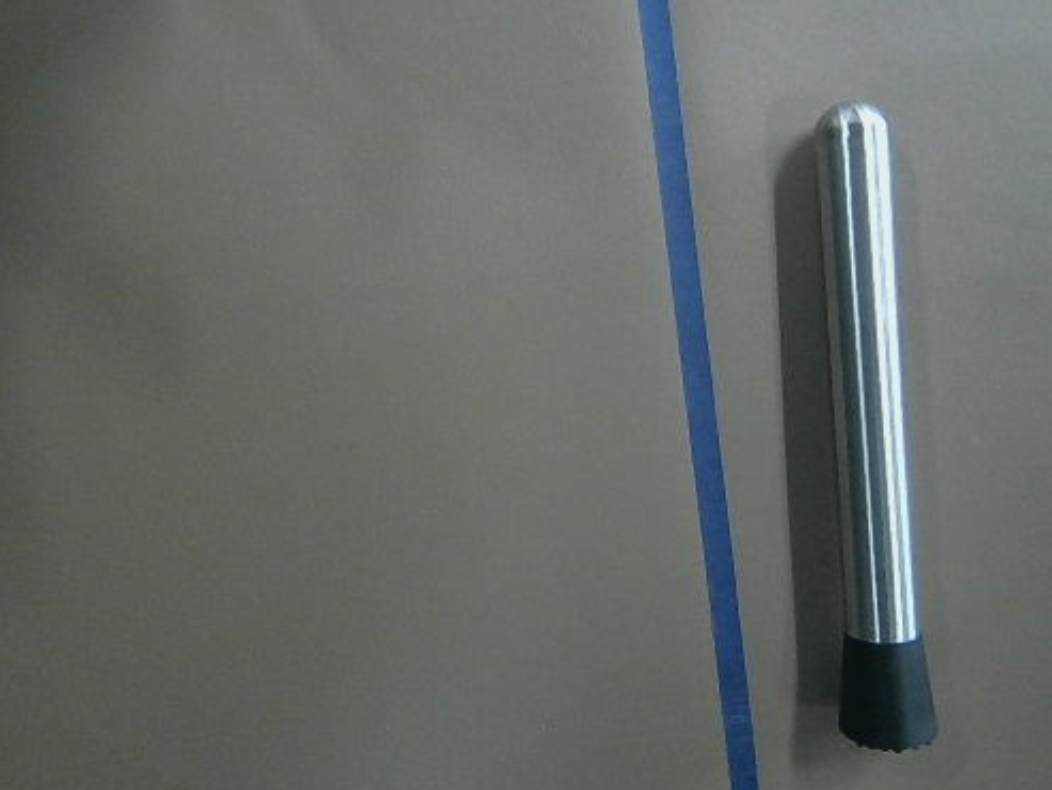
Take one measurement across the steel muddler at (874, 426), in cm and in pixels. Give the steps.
True size ≈ 21.1 cm
Endpoints: (862, 105), (888, 749)
Size in pixels = √((888 - 862)² + (749 - 105)²) = 645 px
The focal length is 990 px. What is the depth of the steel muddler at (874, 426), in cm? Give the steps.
Depth = focal length · true size / size in pixels = 990 · 21.1 / 645 = 32.4 cm
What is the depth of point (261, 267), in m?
0.326
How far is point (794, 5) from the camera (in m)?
0.325
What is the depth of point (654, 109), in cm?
32.6
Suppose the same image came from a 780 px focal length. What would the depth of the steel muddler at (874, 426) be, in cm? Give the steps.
Depth = focal length · true size / size in pixels = 780 · 21.1 / 645 = 25.5 cm
